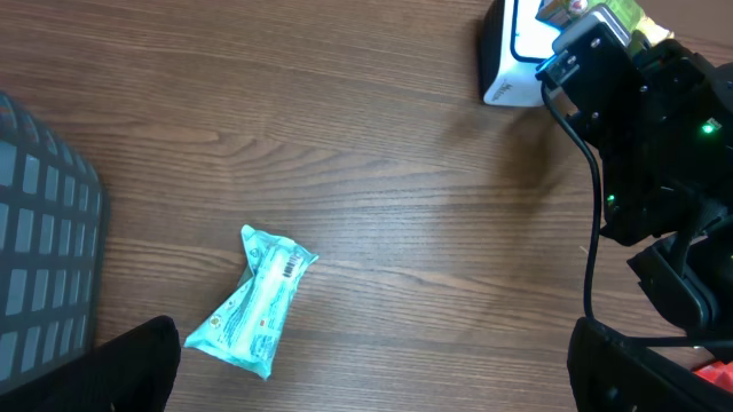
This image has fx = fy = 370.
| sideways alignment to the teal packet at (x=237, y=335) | left by 11.8 centimetres |
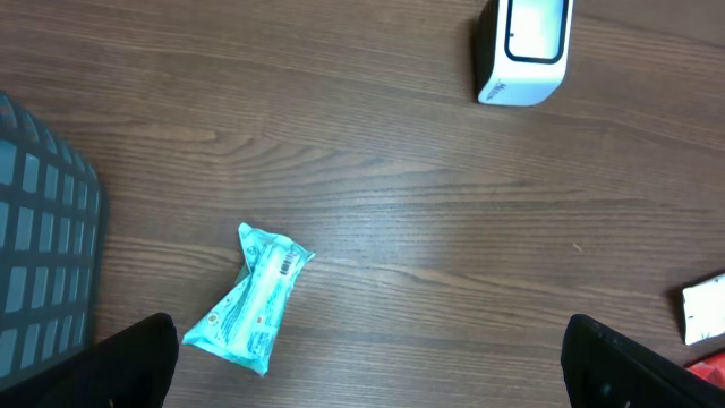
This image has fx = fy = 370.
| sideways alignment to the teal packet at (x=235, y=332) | left by 11.8 centimetres |
